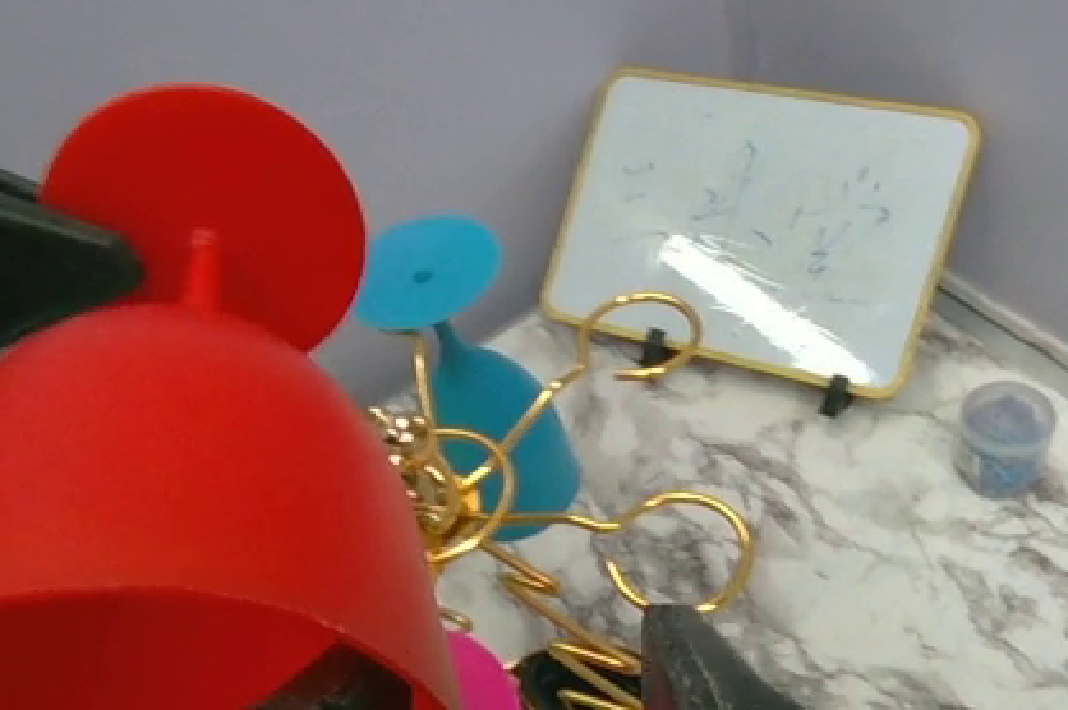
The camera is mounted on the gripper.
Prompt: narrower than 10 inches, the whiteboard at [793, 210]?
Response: Yes.

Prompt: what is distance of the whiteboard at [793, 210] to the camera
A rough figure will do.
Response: 30 inches.

